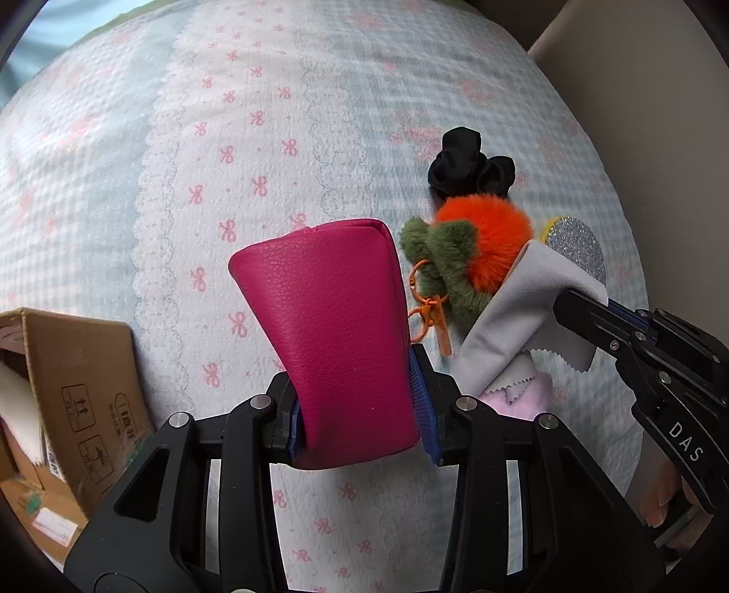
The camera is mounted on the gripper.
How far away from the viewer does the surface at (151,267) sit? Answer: 5.8in.
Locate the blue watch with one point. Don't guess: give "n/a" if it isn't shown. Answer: n/a
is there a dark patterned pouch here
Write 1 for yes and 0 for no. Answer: 0
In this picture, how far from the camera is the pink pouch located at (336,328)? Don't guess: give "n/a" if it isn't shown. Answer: 3.4in.
